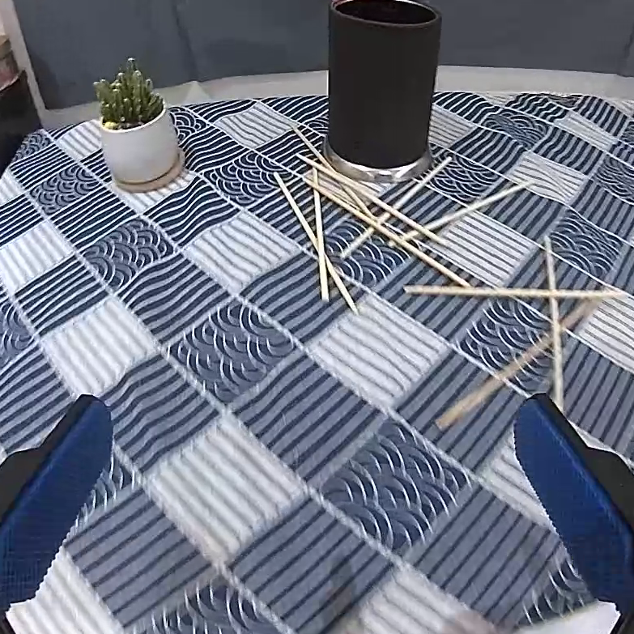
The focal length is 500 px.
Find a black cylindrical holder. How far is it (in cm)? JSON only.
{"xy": [382, 36], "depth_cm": 39.3}
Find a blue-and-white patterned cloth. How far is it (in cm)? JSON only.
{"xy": [287, 512], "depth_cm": 26.9}
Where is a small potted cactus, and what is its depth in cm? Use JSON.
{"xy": [139, 139], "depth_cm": 45.0}
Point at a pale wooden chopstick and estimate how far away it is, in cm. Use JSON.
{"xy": [319, 186], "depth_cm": 48.7}
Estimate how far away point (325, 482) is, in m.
0.28
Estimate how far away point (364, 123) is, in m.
0.46
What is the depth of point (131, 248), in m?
0.43
